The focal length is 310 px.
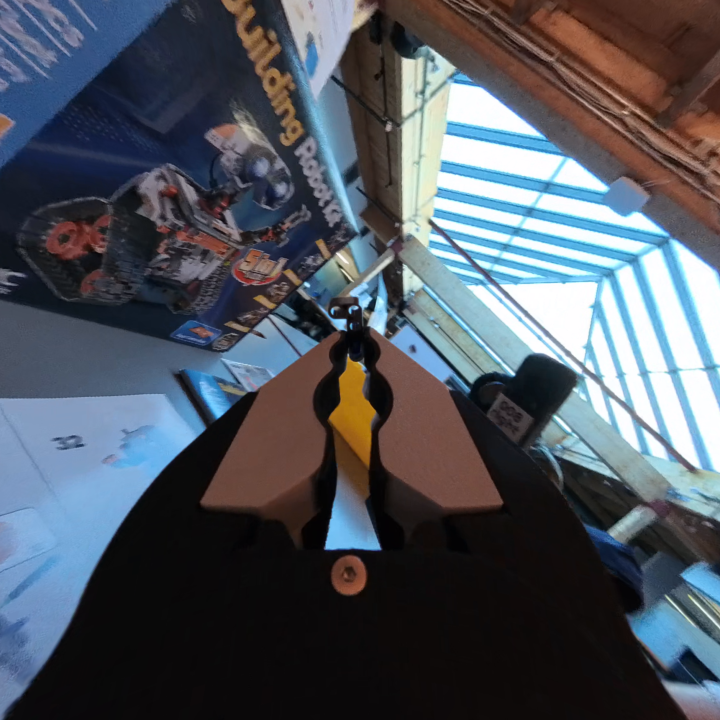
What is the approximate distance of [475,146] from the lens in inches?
191.58

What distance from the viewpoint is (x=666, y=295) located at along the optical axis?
4582mm

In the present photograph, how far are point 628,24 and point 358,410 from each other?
317.3cm

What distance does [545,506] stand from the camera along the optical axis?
0.064m

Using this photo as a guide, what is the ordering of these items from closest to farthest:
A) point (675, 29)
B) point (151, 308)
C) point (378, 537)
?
point (151, 308)
point (378, 537)
point (675, 29)

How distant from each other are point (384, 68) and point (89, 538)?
5212mm

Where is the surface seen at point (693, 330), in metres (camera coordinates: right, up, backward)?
(4.765, 0.423, -4.436)

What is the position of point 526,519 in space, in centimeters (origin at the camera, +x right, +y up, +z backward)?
(3.3, -3.2, -6.2)

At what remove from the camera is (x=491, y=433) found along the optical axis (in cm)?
8.1

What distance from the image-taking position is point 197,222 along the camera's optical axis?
21.7cm

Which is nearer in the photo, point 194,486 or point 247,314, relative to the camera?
point 194,486

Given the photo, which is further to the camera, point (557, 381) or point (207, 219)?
point (557, 381)

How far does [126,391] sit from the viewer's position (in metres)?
0.203

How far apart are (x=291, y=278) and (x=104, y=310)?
0.178 m

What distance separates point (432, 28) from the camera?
2403 mm

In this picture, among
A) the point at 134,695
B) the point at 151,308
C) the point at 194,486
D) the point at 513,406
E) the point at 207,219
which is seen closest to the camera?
the point at 134,695

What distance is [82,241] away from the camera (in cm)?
17.9

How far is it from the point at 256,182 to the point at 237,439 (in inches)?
8.42

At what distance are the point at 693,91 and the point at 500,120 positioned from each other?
2935mm

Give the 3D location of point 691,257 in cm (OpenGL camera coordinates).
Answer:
(416.8, 129.2, -390.2)

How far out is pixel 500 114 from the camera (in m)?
4.079

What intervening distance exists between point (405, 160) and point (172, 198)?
214.70 inches

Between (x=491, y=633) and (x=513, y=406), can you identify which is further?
(x=513, y=406)
